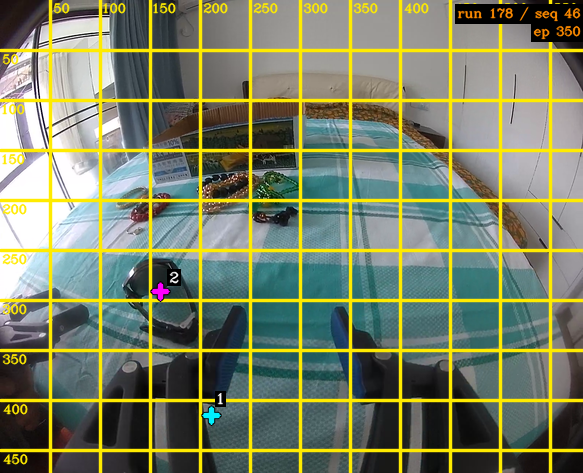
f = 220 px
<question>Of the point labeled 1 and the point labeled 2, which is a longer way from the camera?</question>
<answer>The point labeled 2 is more distant.</answer>
